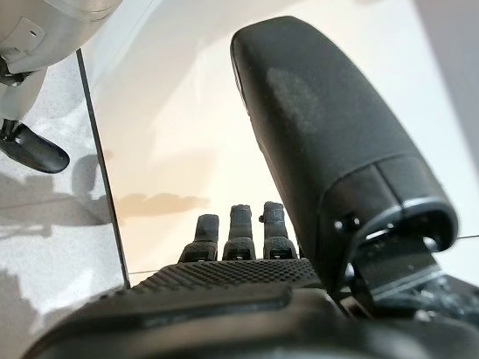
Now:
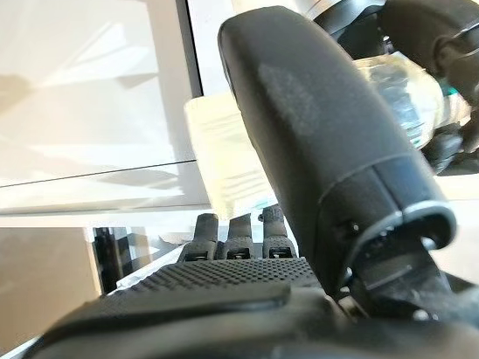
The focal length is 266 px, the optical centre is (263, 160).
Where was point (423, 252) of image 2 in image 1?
on the gripper
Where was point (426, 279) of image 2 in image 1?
on the gripper
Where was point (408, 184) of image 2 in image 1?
on the gripper
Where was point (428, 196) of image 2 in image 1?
on the gripper
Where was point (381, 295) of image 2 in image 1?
on the gripper
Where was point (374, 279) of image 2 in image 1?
on the gripper
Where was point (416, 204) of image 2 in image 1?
on the gripper
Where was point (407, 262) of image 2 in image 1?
on the gripper
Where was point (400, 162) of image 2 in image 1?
on the gripper
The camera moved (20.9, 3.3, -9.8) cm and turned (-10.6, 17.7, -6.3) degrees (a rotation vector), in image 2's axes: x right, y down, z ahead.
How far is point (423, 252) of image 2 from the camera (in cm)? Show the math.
Same point in image 1: it moves with the camera, so can't triangulate
Estimated depth: about 5.4 cm
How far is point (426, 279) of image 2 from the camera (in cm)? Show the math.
Same point in image 1: it moves with the camera, so can't triangulate
Estimated depth: about 5.2 cm
